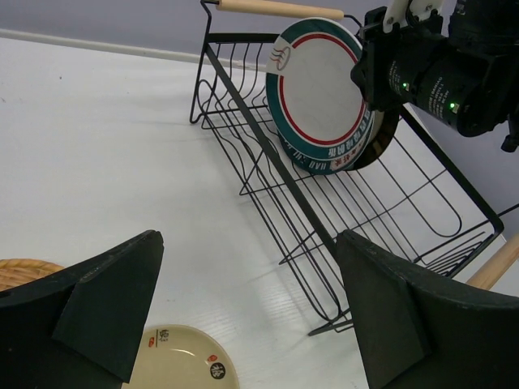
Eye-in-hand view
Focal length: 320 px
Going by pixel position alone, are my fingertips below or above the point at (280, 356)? above
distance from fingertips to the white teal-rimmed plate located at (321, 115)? roughly 391 millimetres
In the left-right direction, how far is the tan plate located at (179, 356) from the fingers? left 84 millimetres
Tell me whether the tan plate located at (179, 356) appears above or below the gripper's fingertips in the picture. below
